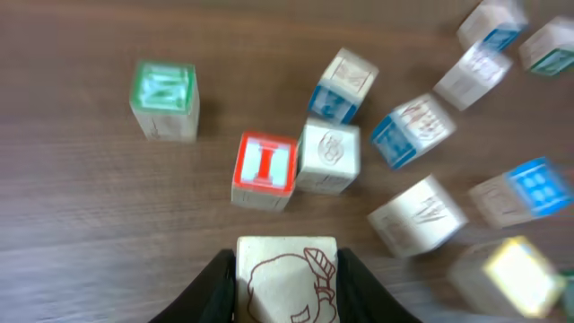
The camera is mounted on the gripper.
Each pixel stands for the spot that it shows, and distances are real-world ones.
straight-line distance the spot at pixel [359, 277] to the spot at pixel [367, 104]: 166mm
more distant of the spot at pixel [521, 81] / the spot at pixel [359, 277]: the spot at pixel [521, 81]
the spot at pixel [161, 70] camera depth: 160mm
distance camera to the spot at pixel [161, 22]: 215mm
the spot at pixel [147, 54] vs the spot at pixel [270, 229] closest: the spot at pixel [270, 229]
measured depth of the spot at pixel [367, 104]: 216mm
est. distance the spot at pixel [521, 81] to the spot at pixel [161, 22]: 310mm
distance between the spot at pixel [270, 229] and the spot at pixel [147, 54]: 147mm
